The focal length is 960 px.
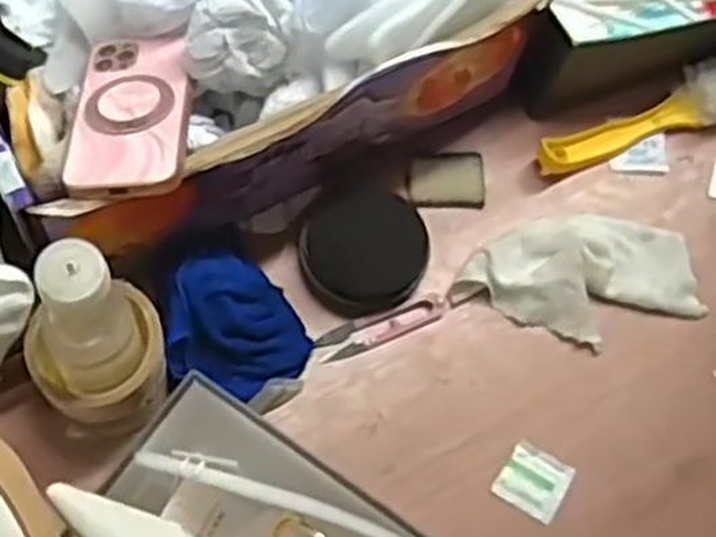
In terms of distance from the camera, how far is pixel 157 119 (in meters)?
0.594

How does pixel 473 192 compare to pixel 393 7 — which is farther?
pixel 473 192

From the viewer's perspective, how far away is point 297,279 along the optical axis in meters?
0.718

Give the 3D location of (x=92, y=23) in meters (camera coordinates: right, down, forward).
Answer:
(-0.183, -0.167, 0.649)

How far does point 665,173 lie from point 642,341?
5.52 inches

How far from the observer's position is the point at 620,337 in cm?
72.3

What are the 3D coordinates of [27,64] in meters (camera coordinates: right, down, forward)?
(-0.221, -0.136, 0.626)

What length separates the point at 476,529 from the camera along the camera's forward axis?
2.163 feet

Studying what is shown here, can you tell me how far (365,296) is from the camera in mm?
708

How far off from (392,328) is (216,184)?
0.172m

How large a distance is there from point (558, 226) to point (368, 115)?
0.176 m

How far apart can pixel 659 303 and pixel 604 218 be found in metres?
0.076

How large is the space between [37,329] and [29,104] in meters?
0.152

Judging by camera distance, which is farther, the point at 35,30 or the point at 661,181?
the point at 661,181

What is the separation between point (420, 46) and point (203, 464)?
299mm

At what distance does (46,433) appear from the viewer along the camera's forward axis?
64.5 centimetres

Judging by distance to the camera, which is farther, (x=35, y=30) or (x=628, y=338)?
(x=628, y=338)

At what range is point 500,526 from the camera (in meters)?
0.662

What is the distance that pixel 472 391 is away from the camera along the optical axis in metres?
0.695

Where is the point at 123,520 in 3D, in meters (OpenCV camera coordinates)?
(-0.133, 0.142, 0.522)

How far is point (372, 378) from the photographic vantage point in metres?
0.698
